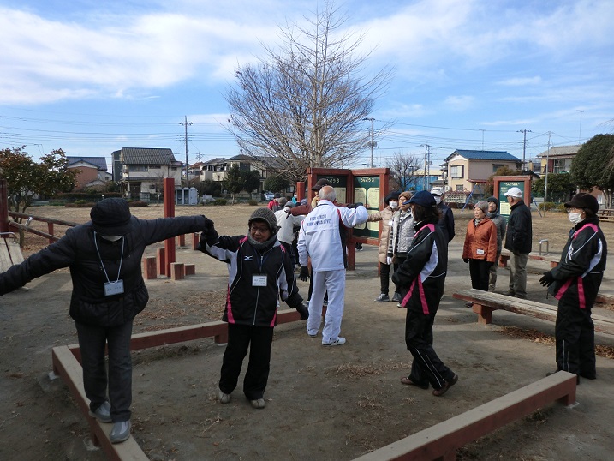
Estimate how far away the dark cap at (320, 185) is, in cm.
580.0
